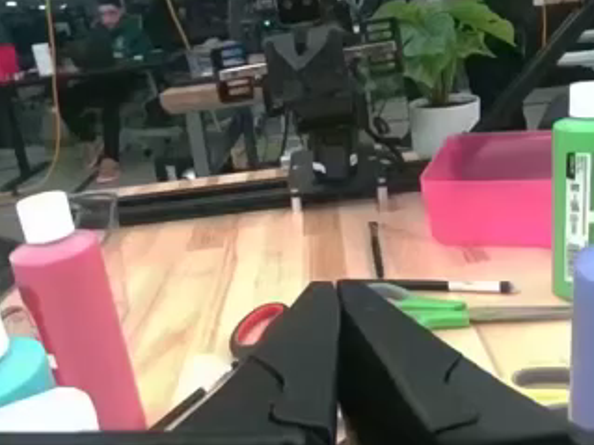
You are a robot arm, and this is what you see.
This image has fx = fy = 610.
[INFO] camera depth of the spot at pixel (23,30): 455 centimeters
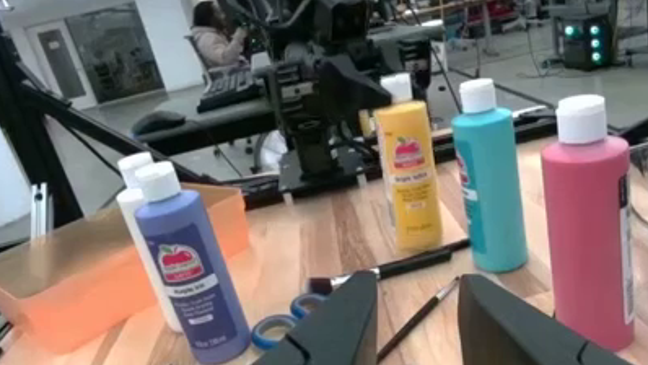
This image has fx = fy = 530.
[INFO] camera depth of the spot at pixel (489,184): 42 centimeters
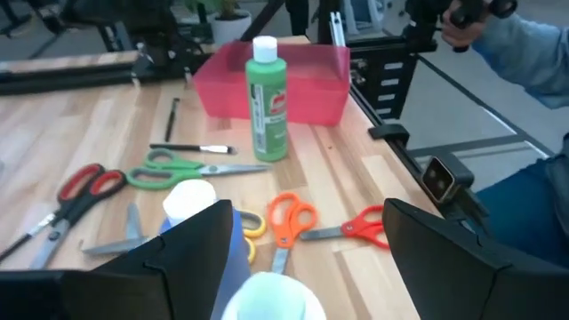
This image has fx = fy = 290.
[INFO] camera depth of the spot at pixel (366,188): 38 centimeters
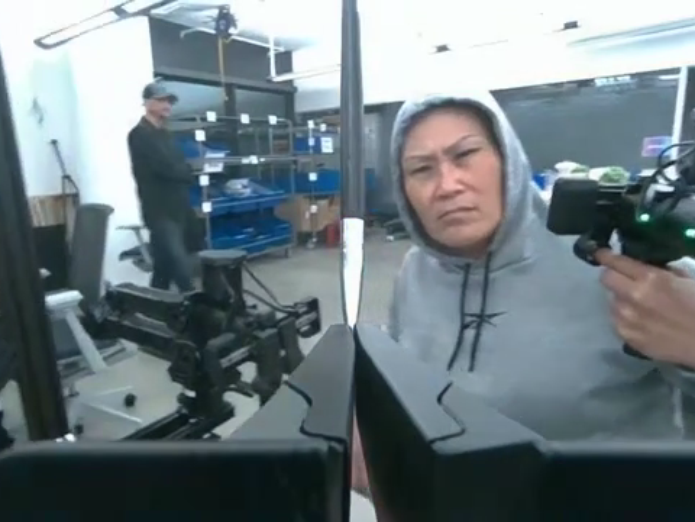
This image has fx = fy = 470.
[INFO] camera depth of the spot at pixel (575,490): 4 centimeters
